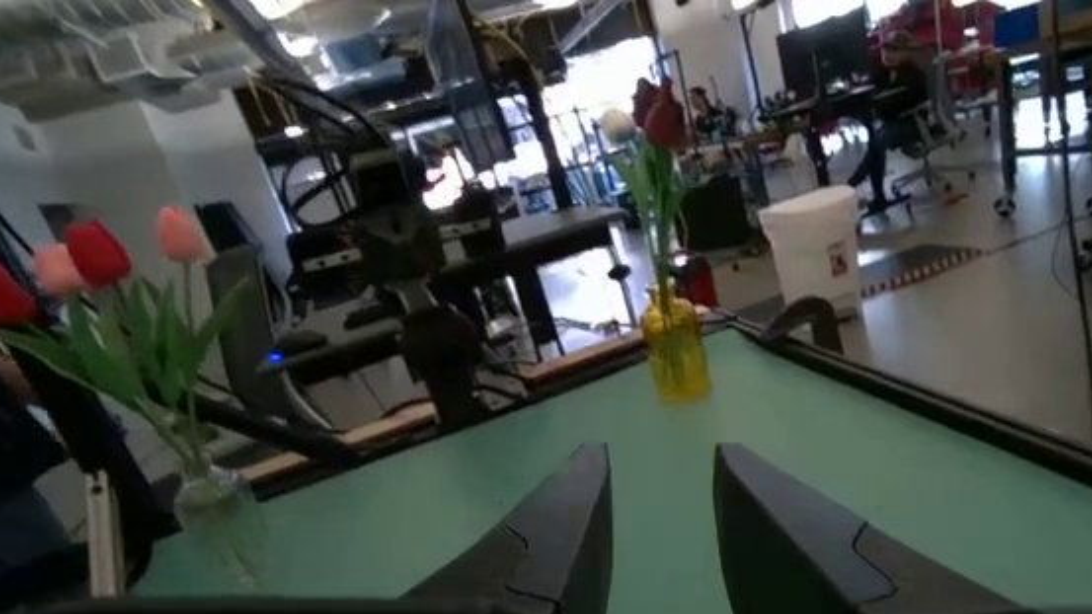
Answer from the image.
Q1. Suppose someone exchanges the positions of the yellow vase and the pink tulip at <180, 237>; where would the yellow vase sit relative to the pink tulip at <180, 237> in the photo, left or right?
A1. Left

Q2. If you index the photo as a matrix with rows counted from the top, does the pink tulip at <180, 237> sit in a later row than the yellow vase?
A2. No

Q3. If I push the pink tulip at <180, 237> from its left side, will it move toward the centre or away from the centre of the photo?
A3. Toward the centre

Q4. Stretching a string straight from the camera to each, which of the bright red tulip at <97, 253> or the yellow vase needs less string?
A4. The bright red tulip

Q5. Which way should I slide the picture under the crop box to centre the white bin at <808, 224>, right or left?
A5. Left

